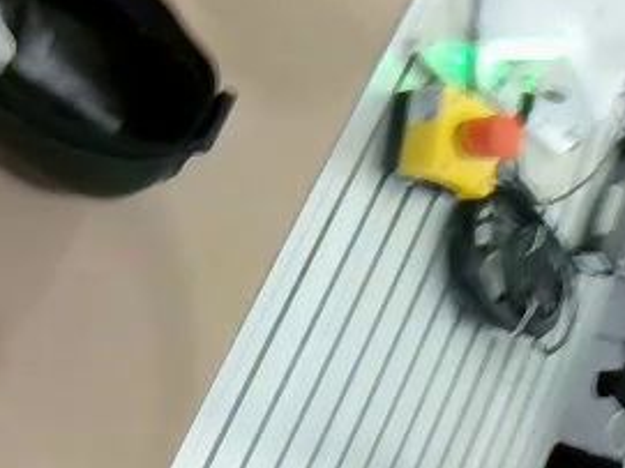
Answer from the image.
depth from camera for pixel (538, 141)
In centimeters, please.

Around 79.5 cm.

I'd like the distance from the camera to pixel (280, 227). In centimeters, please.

Around 43.8 cm.

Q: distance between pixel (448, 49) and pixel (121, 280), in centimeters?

Around 43.2 cm.

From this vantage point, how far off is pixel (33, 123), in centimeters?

Around 26.4 cm.

